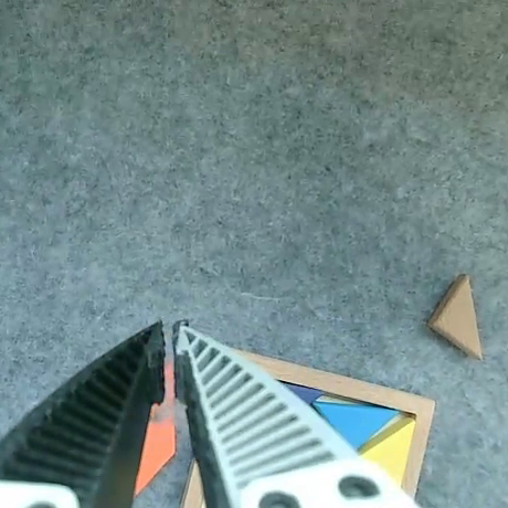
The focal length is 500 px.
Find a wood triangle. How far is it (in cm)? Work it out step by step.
Position in the image: (457, 318)
Edges: (427, 324), (476, 316)
Size in the image = √((476 − 427)² + (324 − 316)²) = 50 px
Actual size ≈ 2.7 cm
Depth = focal length × actual size / size in the image = 500 × 2.7 / 50 = 27.0 cm
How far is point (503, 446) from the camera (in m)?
0.282
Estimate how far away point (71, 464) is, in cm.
8.5
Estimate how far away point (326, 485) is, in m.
0.075
